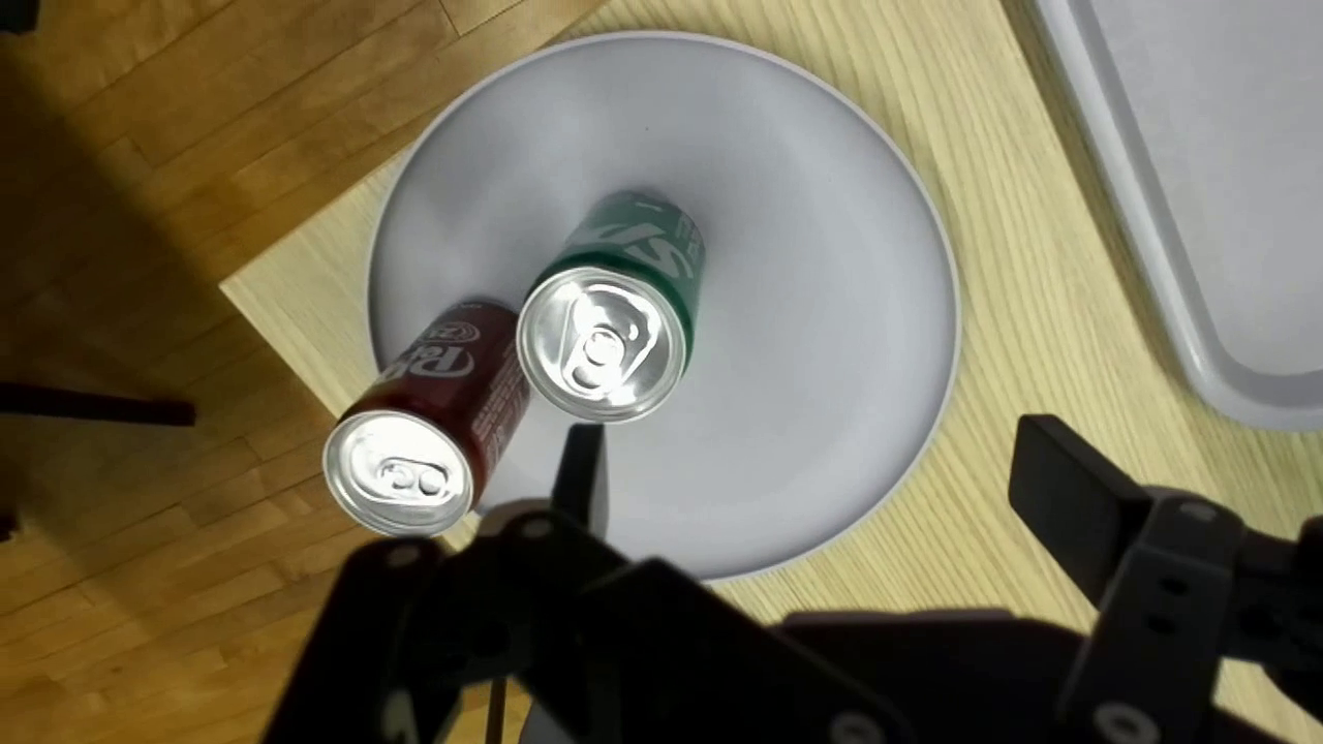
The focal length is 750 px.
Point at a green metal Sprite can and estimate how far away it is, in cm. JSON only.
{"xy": [604, 337], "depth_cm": 23.6}
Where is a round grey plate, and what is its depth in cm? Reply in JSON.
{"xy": [788, 435], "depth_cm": 36.5}
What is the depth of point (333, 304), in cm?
35.9
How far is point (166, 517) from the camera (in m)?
1.373
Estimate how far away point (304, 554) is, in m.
1.384
